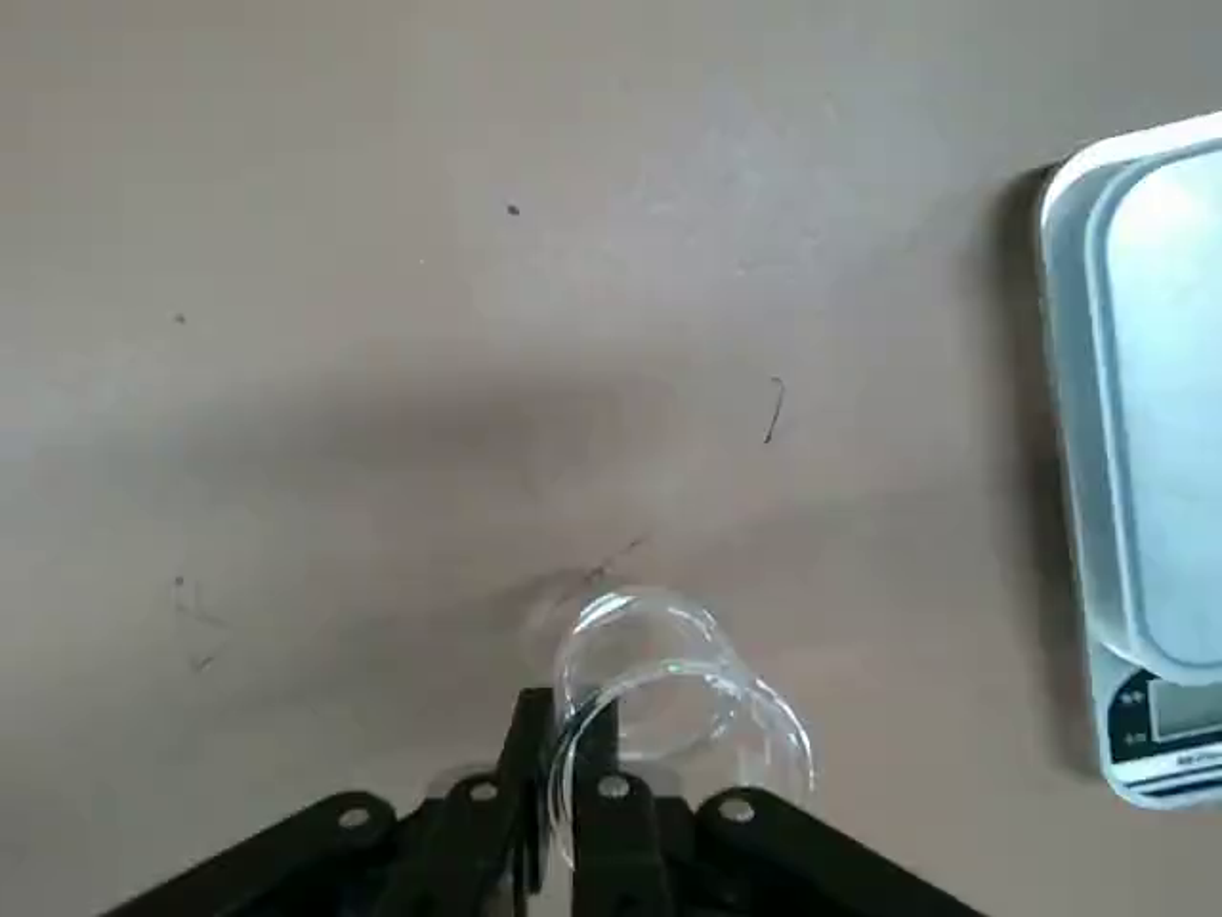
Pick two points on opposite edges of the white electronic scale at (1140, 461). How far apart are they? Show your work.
Actual size ≈ 19.8 cm
Edge pixels: (1129, 134), (1129, 801)
Size in the image = 801 - 134 = 667 px
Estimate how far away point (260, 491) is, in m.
0.23
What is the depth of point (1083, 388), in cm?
19.8
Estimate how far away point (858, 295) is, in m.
0.22
